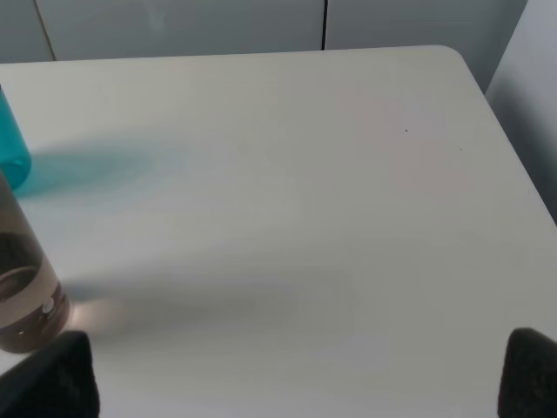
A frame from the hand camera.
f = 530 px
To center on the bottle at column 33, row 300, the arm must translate left.
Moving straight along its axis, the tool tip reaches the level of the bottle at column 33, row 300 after 0.212 meters.
